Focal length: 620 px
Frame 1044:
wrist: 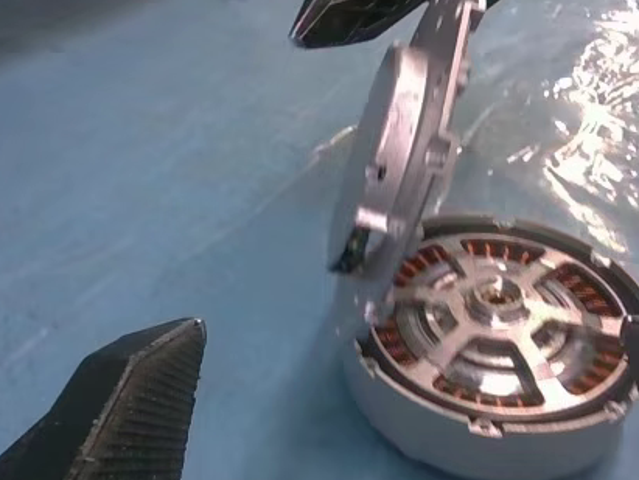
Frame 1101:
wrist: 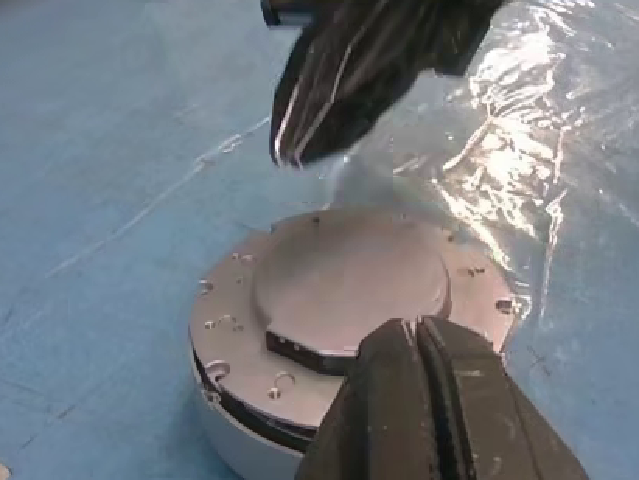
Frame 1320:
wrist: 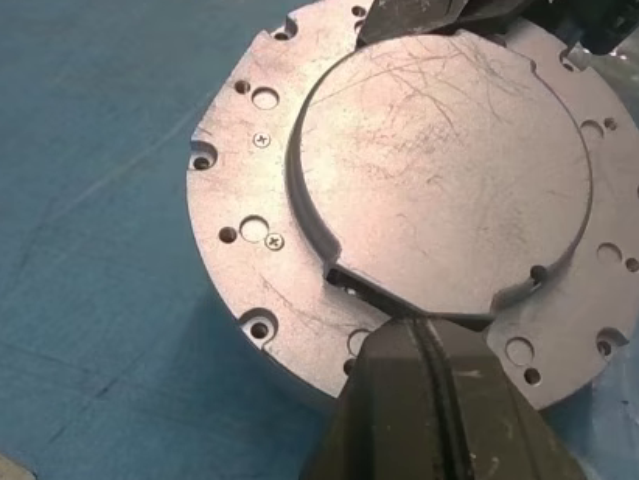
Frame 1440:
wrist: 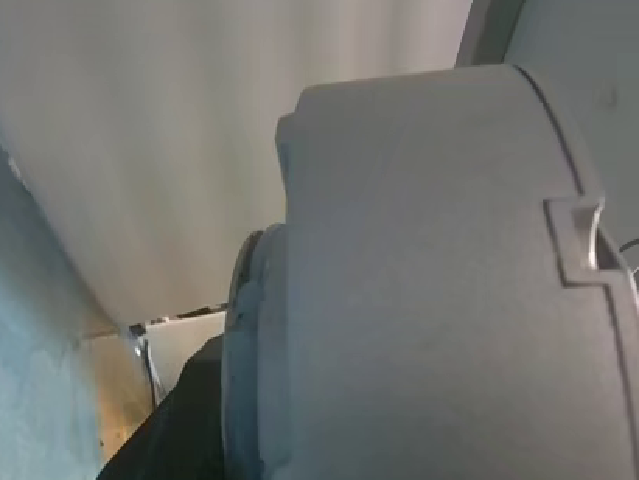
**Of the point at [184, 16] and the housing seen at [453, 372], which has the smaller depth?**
The housing seen at [453, 372].

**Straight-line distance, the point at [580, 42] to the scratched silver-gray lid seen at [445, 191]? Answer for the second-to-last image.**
84 mm.

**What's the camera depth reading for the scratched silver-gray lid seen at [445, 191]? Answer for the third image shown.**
111 mm.

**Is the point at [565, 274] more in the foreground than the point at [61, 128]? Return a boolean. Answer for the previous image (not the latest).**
True

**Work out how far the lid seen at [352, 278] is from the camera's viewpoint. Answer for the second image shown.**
166 mm.

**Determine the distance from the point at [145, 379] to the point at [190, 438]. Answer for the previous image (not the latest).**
20 mm.

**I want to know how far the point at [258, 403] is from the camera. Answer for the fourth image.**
64 mm.

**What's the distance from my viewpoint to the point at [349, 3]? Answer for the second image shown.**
165 mm.

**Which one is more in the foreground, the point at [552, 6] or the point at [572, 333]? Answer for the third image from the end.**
The point at [572, 333].

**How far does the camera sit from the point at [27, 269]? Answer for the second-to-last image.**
174 mm.

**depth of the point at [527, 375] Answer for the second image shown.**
208 mm.

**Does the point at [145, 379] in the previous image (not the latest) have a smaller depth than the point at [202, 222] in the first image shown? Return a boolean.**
True

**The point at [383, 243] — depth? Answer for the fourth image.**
65 mm.

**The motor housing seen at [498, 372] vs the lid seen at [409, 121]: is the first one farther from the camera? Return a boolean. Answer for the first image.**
True

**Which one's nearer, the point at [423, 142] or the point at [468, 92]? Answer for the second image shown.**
The point at [423, 142].

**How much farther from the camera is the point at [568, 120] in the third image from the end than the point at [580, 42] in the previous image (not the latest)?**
212 mm.

